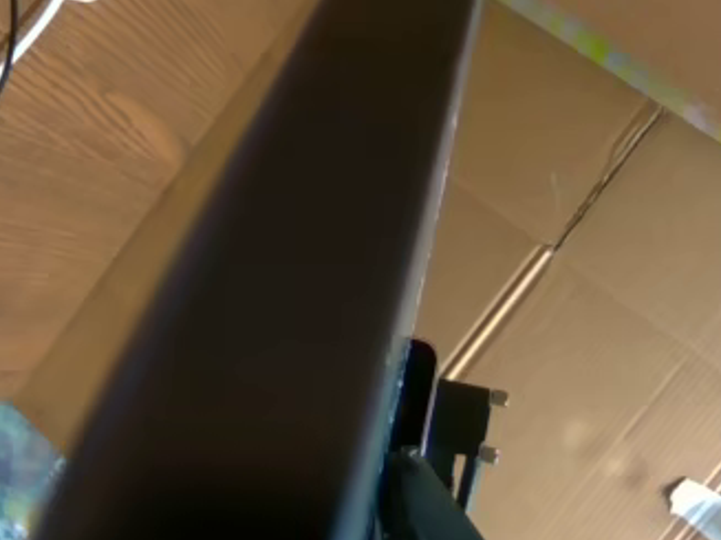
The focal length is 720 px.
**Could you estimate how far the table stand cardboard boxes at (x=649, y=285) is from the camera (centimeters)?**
roughly 88.6 cm

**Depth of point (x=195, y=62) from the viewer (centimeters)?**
roughly 77.5 cm

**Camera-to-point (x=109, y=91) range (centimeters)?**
roughly 67.7 cm

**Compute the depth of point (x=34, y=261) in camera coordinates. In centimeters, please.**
roughly 75.6 cm

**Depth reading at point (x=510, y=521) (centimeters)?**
roughly 87.9 cm

